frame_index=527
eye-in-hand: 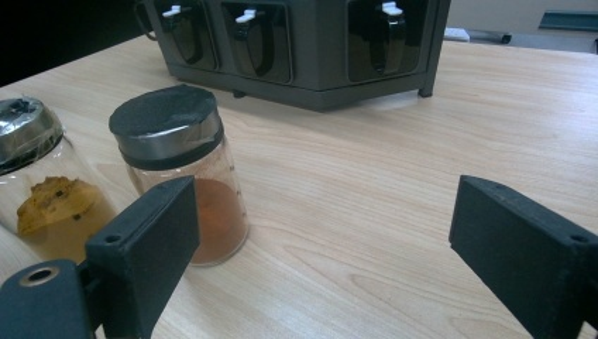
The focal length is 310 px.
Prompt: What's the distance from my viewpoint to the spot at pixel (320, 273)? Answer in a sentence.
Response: The depth is 0.203 m.

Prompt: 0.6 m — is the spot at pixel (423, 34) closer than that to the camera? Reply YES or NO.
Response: YES

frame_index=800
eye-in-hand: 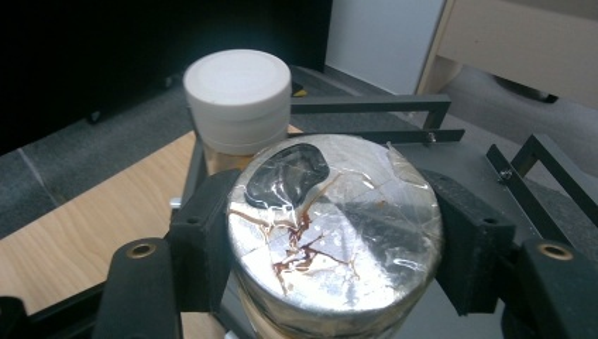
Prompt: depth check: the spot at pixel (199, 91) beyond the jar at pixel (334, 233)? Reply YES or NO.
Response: YES

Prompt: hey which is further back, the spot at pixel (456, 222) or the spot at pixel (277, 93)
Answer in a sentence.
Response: The spot at pixel (277, 93) is further away.

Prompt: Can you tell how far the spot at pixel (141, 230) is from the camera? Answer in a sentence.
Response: The depth is 0.394 m.

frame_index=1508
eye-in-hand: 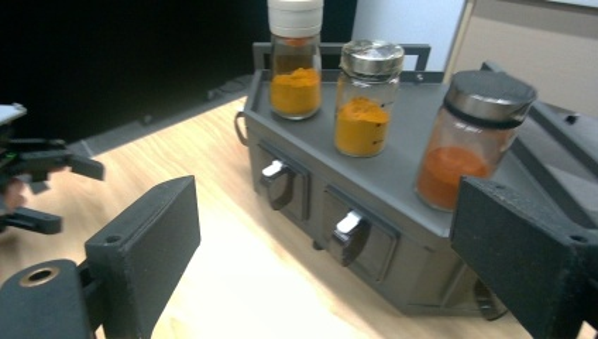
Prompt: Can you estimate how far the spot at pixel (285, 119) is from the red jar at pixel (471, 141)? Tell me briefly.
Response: 0.223 m or so.

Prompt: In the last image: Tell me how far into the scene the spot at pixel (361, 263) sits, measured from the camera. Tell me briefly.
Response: Looks like 0.319 m.

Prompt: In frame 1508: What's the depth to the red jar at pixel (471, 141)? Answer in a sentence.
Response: That's 0.224 m.

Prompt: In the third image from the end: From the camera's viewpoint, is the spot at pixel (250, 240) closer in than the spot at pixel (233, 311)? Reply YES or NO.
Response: NO

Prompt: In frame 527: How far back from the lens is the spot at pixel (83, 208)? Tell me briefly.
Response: Looks like 0.193 m.

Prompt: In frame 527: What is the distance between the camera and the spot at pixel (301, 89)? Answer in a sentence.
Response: It's 0.344 m away.

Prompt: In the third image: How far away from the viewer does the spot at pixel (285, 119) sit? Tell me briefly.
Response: 0.389 m from the camera.

